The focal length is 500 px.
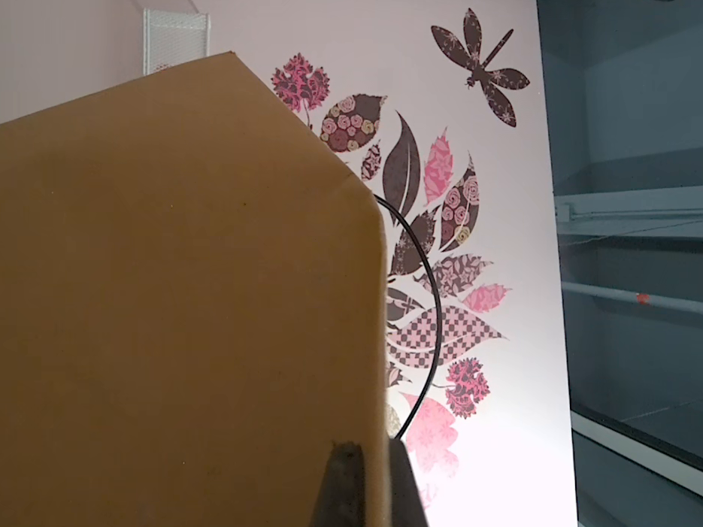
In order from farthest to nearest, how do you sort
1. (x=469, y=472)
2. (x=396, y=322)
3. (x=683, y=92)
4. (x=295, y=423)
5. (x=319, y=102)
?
1. (x=683, y=92)
2. (x=469, y=472)
3. (x=396, y=322)
4. (x=319, y=102)
5. (x=295, y=423)

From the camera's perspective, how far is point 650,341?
2928 millimetres

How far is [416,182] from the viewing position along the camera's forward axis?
778 mm

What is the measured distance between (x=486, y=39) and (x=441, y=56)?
9.4 centimetres

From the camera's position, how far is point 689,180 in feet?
8.523

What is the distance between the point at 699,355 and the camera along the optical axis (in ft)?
8.761

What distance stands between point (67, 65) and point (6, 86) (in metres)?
0.071

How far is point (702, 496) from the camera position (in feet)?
6.185

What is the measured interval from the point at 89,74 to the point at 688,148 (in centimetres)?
290.2

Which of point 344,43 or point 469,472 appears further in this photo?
point 469,472

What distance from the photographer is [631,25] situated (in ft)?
9.170

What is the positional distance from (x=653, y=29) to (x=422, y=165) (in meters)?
2.703

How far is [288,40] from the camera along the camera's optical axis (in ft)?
2.308

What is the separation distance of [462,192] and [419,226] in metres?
0.093

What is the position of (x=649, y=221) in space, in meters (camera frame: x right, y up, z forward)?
(1.479, 0.206, 2.475)

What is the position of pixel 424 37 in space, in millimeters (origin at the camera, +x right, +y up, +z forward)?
(119, 343, 775)

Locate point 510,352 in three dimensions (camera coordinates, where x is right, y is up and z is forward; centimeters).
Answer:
(25.9, -13.0, 84.2)

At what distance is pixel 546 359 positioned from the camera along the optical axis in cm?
86.4

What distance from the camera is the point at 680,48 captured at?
2.546 m

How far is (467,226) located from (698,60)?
98.22 inches

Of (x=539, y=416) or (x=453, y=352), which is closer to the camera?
(x=453, y=352)

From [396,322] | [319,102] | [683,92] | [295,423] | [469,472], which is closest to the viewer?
[295,423]

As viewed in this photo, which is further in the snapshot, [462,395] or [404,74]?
[462,395]
